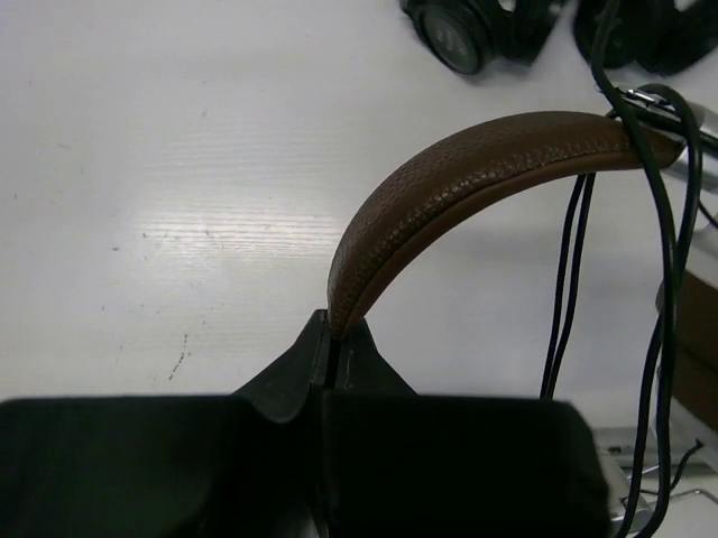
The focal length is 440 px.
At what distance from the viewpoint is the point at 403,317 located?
14.50 inches

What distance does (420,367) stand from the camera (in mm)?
370

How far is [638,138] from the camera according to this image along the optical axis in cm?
10.3

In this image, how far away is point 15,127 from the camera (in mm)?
351

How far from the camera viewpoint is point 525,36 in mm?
315

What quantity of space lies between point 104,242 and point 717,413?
15.61 inches

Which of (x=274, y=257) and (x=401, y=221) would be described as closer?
(x=401, y=221)

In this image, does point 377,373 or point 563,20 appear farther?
point 563,20

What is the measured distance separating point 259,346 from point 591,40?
1.207 feet

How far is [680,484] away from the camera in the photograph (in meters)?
0.375

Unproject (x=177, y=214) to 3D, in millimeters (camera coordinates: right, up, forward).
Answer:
(-148, 48, 358)

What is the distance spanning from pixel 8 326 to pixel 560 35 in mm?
517

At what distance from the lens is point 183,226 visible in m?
0.359

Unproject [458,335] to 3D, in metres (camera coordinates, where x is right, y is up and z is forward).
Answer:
(0.083, -0.053, 0.371)

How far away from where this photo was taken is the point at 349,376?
90mm

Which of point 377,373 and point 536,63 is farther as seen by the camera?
point 536,63

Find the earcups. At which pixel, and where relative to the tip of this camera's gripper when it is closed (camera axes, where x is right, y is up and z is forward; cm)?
[698, 342], offset (12.8, -0.8, 0.7)

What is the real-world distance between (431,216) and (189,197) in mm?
301
